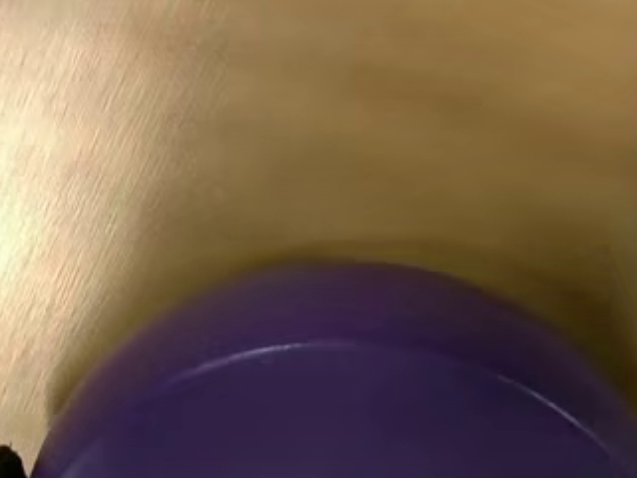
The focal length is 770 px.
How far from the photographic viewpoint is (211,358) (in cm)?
7.6

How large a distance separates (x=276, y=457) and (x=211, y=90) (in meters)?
0.041

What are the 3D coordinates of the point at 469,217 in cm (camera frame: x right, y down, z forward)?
(1.8, -0.3, 9.0)

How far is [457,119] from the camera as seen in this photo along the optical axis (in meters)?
0.087

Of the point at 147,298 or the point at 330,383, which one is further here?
the point at 147,298

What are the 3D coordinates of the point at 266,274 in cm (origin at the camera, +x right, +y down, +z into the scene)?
(-0.6, 0.4, 8.7)

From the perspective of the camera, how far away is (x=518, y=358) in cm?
7.7

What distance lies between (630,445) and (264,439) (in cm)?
3.8

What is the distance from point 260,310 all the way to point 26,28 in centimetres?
4.2

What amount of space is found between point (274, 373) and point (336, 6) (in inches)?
1.56

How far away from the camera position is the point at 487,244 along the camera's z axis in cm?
9.1

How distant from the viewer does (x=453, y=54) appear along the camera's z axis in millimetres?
84

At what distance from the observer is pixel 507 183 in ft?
0.291

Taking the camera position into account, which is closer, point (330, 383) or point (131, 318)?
point (330, 383)

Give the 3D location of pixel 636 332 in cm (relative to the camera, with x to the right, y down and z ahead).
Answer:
(3.9, 1.1, 9.4)

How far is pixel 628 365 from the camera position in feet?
0.313

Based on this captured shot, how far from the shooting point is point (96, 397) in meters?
0.082

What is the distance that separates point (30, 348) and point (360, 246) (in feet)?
0.145

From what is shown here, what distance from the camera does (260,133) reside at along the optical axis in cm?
8.9
